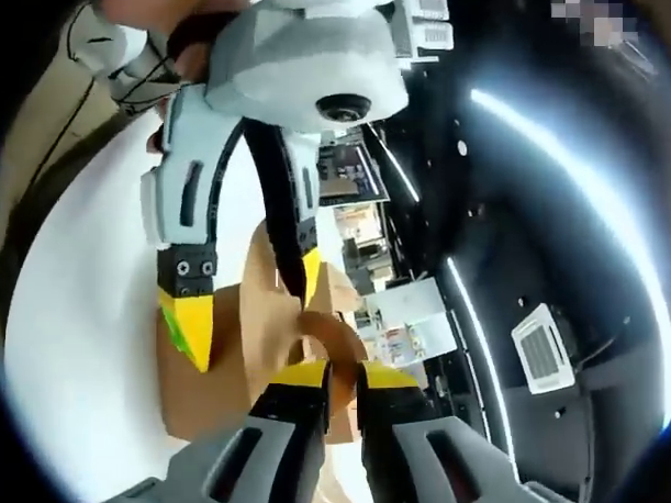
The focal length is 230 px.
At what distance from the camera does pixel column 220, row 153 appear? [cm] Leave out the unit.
8.1
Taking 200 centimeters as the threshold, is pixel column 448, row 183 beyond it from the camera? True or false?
True.
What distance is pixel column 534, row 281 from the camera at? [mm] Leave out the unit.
1898
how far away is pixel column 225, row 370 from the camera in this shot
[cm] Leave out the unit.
10.4
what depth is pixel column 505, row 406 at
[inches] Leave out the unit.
94.6
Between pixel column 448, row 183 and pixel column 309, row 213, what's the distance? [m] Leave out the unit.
4.029
